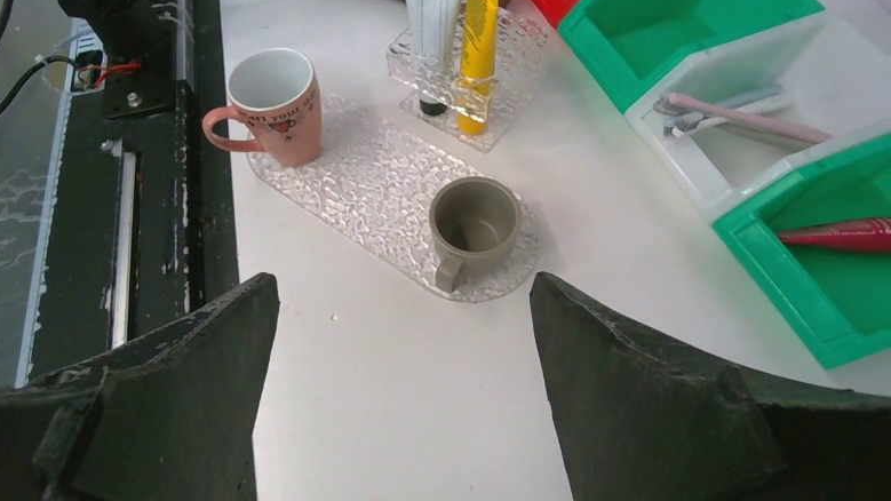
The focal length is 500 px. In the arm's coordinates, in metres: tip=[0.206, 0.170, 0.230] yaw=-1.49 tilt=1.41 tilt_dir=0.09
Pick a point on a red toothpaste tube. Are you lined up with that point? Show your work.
Red toothpaste tube: at (861, 237)
Where the gripper would land if it went straight down: (427, 409)
Offset right in the image ≈ 0.322 m
Offset up in the image ≈ 0.110 m
Image right, in the arm's axes = (cos(yaw), sin(yaw)) = (cos(-1.49), sin(-1.49)) = (0.081, -0.997)
Image up, in the arm's axes = (-sin(yaw), cos(yaw)) = (0.997, 0.081)
Move = offset right * image right + offset up * image up = 0.322 * (0.081, -0.997) + 0.110 * (0.997, 0.081) = (0.136, -0.312) m
Goal = tip + move = (0.206, 0.170) + (0.136, -0.312) = (0.342, -0.142) m
Length of the move = sqrt(0.136^2 + (-0.312)^2) = 0.340 m
Lined up (within 0.02 m)? 0.340 >= 0.02, so no
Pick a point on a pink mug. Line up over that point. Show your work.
Pink mug: at (272, 84)
Where the gripper would land if it went straight down: (427, 409)
Offset right in the image ≈ -0.122 m
Offset up in the image ≈ 0.246 m
Image right, in the arm's axes = (cos(yaw), sin(yaw)) = (cos(-1.49), sin(-1.49)) = (0.081, -0.997)
Image up, in the arm's axes = (-sin(yaw), cos(yaw)) = (0.997, 0.081)
Move = offset right * image right + offset up * image up = -0.122 * (0.081, -0.997) + 0.246 * (0.997, 0.081) = (0.235, 0.142) m
Goal = tip + move = (0.206, 0.170) + (0.235, 0.142) = (0.441, 0.312) m
Length of the move = sqrt(0.235^2 + 0.142^2) = 0.275 m
Lined up to begin with (within 0.02 m)? 0.275 >= 0.02, so no
